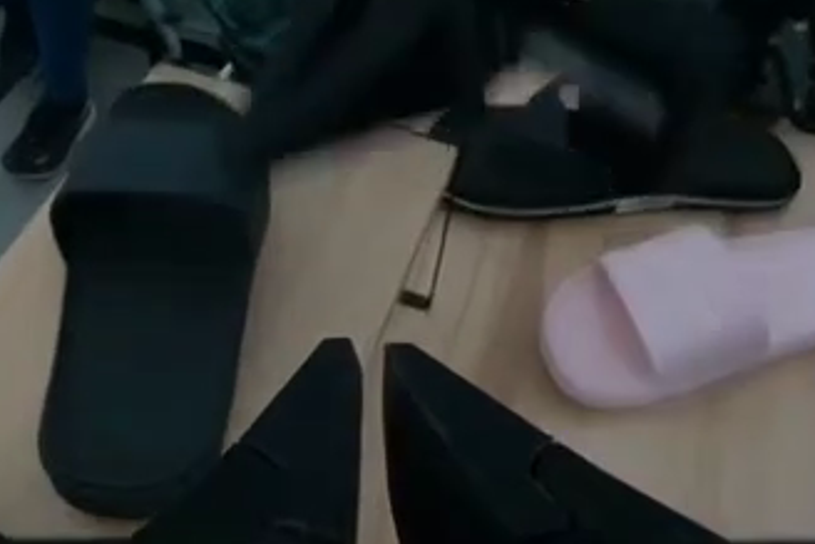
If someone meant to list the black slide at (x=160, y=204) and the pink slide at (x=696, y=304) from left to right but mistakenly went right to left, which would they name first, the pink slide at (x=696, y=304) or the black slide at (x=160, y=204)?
the pink slide

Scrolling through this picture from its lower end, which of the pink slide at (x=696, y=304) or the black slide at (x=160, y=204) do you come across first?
the pink slide

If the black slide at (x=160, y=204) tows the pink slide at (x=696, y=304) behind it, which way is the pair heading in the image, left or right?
left

